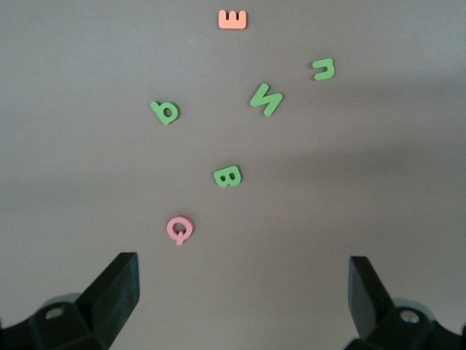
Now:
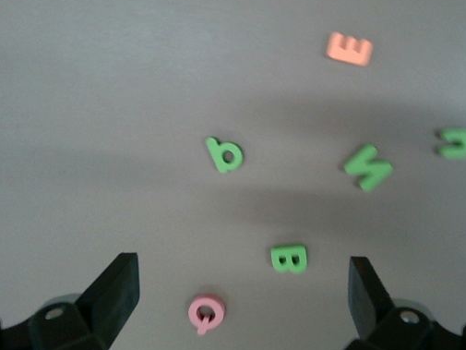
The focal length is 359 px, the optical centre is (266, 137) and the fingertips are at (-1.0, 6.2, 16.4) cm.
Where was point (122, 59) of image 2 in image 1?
[80, 60]
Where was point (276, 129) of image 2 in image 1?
[196, 86]
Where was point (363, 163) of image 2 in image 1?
[262, 98]
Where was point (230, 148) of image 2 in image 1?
[167, 106]
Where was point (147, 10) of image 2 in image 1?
[89, 22]
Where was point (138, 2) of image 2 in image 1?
[82, 18]
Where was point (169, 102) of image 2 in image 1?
[119, 83]
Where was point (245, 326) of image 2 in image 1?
[209, 232]
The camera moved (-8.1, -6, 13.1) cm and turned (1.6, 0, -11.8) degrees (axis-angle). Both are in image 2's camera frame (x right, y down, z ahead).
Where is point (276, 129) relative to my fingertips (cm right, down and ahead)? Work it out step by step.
In image 1: (196, 86)
Lens distortion: small
Corrected for the turn = (196, 86) rotated by (-1.6, 0, 11.8) degrees = (207, 83)
Disparity in x = 207 − 276 = -69 px
Pixels from centre = 207 − 266 = -59 px
Depth = (focal length × move right − pixels from centre × move ahead) ÷ disparity = (359 × (-8.1) − (-59) × 13.1) ÷ (-69) = (-2907.9 − (-772.9)) ÷ (-69) = -2135 ÷ (-69) = 30.9 cm
Right of the camera = (x − centre x) × depth ÷ focal length = (276 − 266) × 30.9 ÷ 359 = 0.9 cm
Down from the camera = (y − centre y) × depth ÷ focal length = (129 − 137) × 30.9 ÷ 359 = -0.7 cm
Offset = (right, down, depth) − fingertips = (0.9, -0.7, 30.9) − (-1.0, 6.2, 16.4) = (1.9, -6.9, 14.5) cm
Between the fingers? no
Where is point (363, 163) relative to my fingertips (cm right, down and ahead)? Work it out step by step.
In image 1: (262, 98)
Lens distortion: small
Corrected for the turn = (262, 98) rotated by (-1.6, 0, 11.8) degrees = (269, 108)
Disparity in x = 269 − 363 = -94 px
Pixels from centre = 269 − 266 = 3 px
Depth = (focal length × move right − pixels from centre × move ahead) ÷ disparity = (359 × (-8.1) − 3 × 13.1) ÷ (-94) = (-2907.9 − 39.3) ÷ (-94) = -2947.2 ÷ (-94) = 31.4 cm
Right of the camera = (x − centre x) × depth ÷ focal length = (363 − 266) × 31.4 ÷ 359 = 8.5 cm
Down from the camera = (y − centre y) × depth ÷ focal length = (163 − 137) × 31.4 ÷ 359 = 2.3 cm
Offset = (right, down, depth) − fingertips = (8.5, 2.3, 31.4) − (-1.0, 6.2, 16.4) = (9.5, -3.9, 15.0) cm
Between the fingers? no
